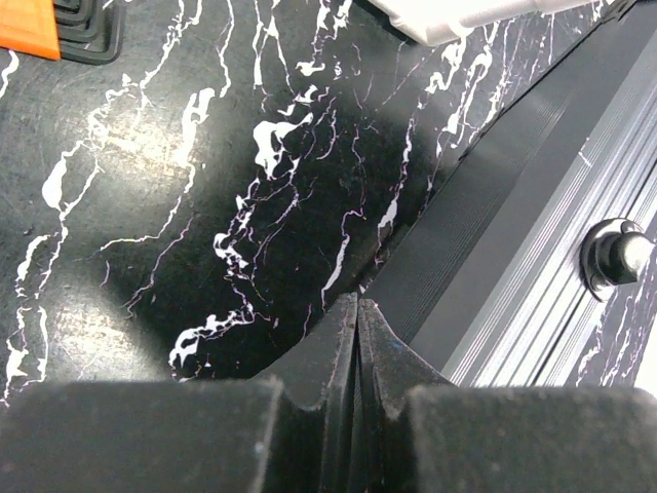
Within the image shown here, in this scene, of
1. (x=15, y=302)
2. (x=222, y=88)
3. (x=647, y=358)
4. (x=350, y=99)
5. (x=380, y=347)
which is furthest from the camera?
(x=647, y=358)

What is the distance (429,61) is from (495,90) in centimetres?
9.6

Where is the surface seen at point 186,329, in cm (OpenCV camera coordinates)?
(-9.5, 5.6, 30.5)

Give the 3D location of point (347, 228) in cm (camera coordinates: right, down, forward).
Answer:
(1.6, -1.5, 36.4)

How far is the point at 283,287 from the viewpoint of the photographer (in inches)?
13.38

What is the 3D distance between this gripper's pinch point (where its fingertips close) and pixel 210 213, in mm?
180

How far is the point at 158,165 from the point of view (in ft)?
0.914

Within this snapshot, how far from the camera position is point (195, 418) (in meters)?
0.033

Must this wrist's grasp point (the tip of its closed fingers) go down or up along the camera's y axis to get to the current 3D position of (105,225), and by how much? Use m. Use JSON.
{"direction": "up", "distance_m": 0.031}

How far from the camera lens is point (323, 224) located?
1.149 ft

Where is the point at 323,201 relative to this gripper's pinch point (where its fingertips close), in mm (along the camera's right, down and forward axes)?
(-12, -54, 198)

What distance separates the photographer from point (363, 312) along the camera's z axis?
12.2 cm

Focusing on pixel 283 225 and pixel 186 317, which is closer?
pixel 186 317

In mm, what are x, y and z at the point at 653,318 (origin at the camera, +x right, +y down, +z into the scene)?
(619, 138, 790)

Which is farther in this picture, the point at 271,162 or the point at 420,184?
the point at 420,184

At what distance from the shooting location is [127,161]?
0.269m

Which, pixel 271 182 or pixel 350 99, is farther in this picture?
pixel 350 99

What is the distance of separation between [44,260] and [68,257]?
0.037 ft

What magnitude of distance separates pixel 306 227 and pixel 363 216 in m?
0.055

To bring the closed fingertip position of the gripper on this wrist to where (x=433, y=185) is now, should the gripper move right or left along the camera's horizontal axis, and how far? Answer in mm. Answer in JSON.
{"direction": "right", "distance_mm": 90}

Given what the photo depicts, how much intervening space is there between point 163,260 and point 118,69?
0.114 m

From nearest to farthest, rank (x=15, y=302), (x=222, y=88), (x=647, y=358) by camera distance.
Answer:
(x=15, y=302)
(x=222, y=88)
(x=647, y=358)

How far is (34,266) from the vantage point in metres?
0.253

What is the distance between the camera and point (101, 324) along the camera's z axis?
0.906ft

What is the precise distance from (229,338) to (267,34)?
21.1 centimetres

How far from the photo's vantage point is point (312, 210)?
34.2 centimetres

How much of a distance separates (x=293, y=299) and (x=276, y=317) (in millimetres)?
19
